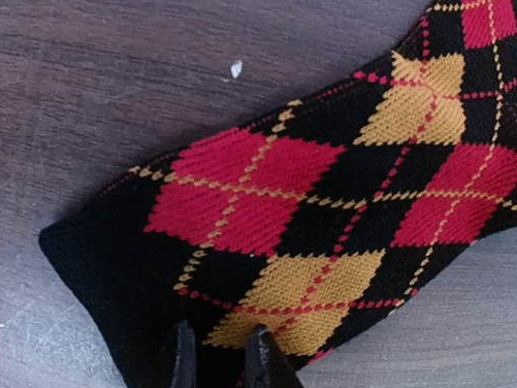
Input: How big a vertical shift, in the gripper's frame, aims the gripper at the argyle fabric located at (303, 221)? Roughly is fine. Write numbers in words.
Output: Three centimetres up.
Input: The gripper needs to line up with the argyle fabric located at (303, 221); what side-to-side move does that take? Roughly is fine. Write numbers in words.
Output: Two centimetres to the right.
